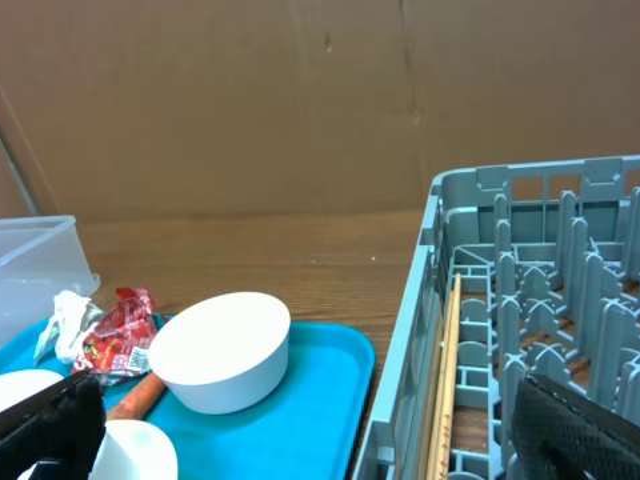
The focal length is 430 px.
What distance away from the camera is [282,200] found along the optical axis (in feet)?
2.317

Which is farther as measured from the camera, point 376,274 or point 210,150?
point 210,150

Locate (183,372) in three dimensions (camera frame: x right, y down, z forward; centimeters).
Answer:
(-11.3, 10.9, 35.3)

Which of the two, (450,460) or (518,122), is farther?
(518,122)

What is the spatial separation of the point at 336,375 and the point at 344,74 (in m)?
0.403

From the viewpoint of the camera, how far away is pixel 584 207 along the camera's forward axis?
41.9 centimetres

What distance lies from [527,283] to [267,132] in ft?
1.416

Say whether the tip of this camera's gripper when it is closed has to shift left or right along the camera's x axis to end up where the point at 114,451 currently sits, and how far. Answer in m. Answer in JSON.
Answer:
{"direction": "left", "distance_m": 0.109}

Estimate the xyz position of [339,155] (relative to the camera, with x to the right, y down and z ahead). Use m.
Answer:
(0.028, -0.124, 0.637)

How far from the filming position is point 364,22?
54.4cm

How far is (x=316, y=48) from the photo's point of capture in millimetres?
579

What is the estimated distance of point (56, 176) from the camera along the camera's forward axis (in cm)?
87.9

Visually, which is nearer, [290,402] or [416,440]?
[416,440]

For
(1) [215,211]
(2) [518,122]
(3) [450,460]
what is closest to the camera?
(3) [450,460]

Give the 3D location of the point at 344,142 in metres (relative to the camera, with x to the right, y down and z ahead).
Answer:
(0.035, -0.141, 0.624)

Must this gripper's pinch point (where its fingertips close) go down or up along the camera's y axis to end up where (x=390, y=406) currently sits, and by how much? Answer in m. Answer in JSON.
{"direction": "down", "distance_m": 0.040}

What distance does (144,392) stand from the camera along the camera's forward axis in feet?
1.148

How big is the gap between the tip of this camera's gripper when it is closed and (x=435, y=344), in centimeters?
23.3

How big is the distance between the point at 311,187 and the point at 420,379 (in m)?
0.461

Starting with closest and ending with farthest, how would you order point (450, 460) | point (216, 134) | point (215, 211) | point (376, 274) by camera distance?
point (450, 460)
point (376, 274)
point (216, 134)
point (215, 211)

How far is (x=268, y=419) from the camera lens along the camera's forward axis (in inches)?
12.86

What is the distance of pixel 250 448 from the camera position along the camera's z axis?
1.003ft

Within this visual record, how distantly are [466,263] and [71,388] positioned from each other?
0.423 m

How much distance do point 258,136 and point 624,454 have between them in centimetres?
65.0

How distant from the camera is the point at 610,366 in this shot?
0.251 m

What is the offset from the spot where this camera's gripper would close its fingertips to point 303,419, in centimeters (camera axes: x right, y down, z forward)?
(-0.9, 9.9, 22.6)

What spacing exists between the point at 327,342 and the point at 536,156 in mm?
366
